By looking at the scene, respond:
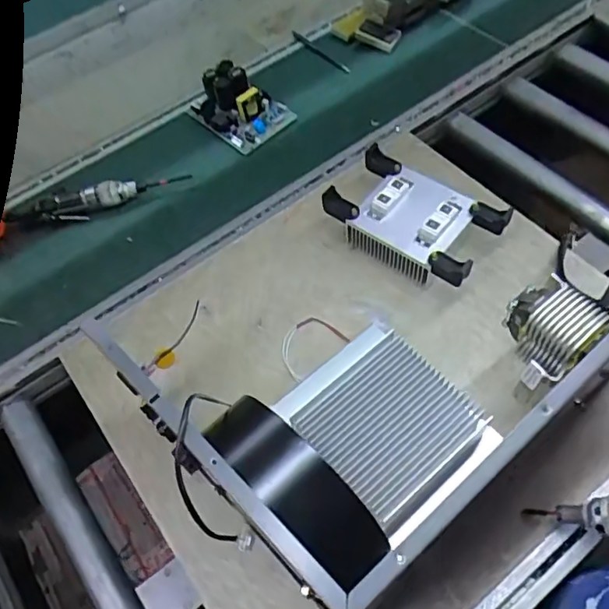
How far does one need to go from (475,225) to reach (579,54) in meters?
0.548

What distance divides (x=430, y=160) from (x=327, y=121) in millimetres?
196

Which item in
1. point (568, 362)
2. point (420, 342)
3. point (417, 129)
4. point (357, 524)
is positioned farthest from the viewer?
point (417, 129)

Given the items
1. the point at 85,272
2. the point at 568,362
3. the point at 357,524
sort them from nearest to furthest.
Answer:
the point at 357,524
the point at 568,362
the point at 85,272

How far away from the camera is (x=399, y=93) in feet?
3.517

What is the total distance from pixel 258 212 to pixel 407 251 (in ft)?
0.879

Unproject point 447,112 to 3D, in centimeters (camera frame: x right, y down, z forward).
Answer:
(27.0, -36.2, 107.6)

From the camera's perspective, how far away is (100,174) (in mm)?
990

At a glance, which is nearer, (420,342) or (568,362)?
(568,362)

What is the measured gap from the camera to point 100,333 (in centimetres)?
86.2

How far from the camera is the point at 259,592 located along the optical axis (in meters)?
0.651

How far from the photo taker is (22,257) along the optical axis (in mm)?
906

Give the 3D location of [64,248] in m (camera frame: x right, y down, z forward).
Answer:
(-0.387, -0.090, 0.919)

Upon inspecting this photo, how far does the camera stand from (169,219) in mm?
953

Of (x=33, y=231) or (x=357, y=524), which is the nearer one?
(x=357, y=524)

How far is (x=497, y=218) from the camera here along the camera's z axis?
0.830 m

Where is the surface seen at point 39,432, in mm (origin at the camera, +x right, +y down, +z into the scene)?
(-369, 178, 794)

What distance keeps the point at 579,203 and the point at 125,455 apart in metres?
0.795

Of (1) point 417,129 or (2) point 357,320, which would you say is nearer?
(2) point 357,320

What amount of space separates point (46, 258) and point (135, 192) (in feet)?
0.588

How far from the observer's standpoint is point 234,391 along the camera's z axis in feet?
2.597

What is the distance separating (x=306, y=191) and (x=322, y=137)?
14.5cm

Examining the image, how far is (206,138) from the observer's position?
103.8 cm
